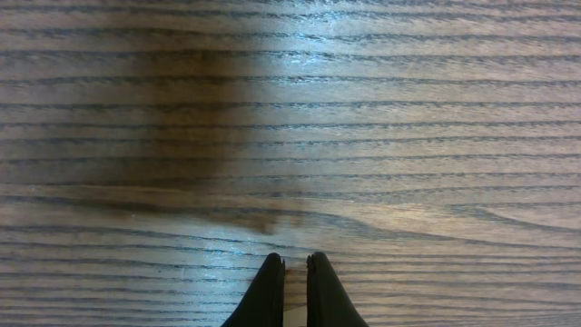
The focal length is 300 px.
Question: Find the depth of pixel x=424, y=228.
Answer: 0.121 metres

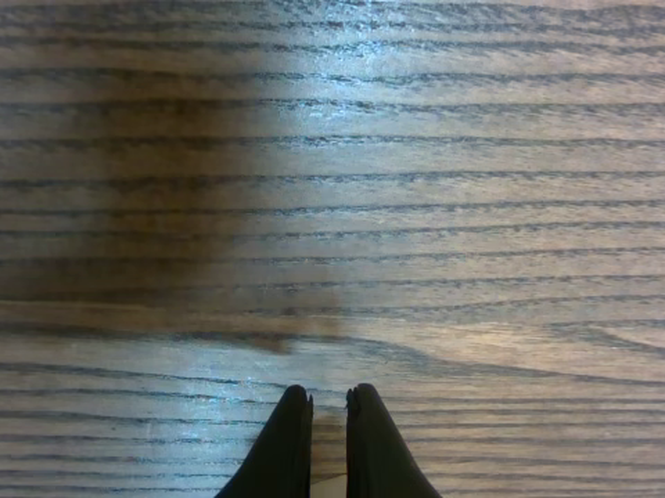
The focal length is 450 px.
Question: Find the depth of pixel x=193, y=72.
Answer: 0.087 metres

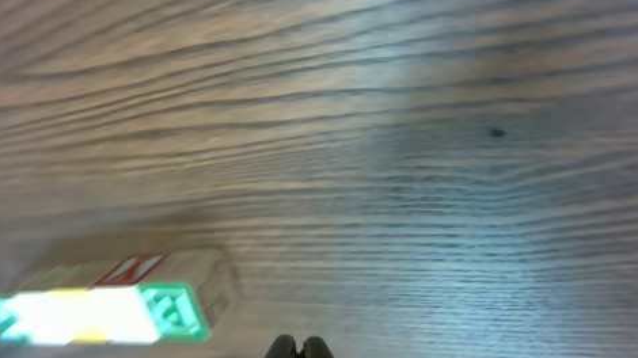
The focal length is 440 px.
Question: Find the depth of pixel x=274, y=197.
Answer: 0.185 metres

